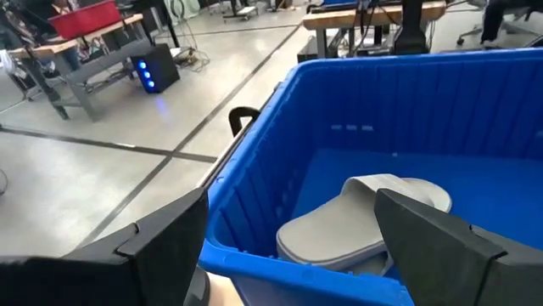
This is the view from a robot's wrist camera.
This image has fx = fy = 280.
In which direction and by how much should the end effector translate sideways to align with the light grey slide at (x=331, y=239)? 5.7 centimetres to the right
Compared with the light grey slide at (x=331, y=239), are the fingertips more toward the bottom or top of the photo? top
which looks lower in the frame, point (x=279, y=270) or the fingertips point (x=279, y=270)
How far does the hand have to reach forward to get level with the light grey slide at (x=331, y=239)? 17.2 centimetres
